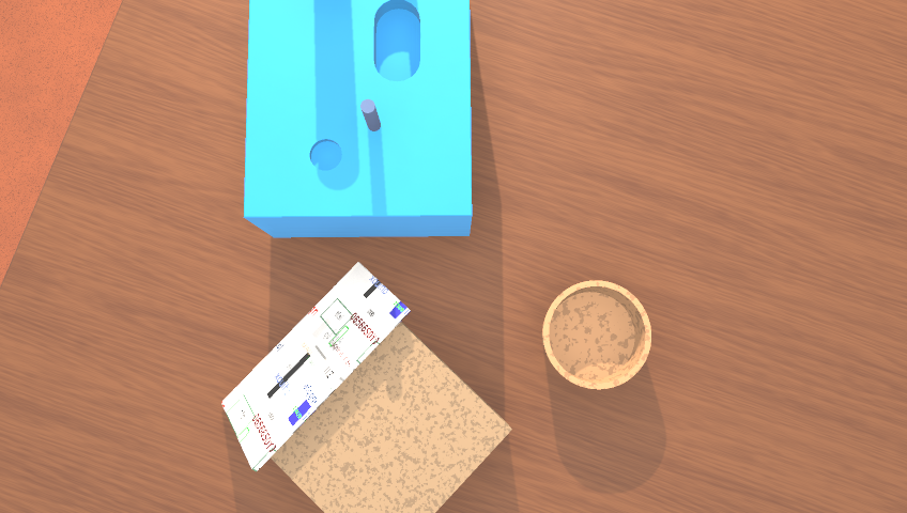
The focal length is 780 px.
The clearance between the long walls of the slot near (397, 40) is 1.0 inches.
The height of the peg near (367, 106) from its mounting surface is 1.3 inches.
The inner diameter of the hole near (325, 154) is 0.7 inches.
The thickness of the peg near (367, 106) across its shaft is 0.3 inches.
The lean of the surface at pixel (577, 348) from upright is 90°.
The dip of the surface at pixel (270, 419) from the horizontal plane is 49°.
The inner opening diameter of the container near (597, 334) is 2.3 inches.
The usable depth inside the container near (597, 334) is 0.8 inches.
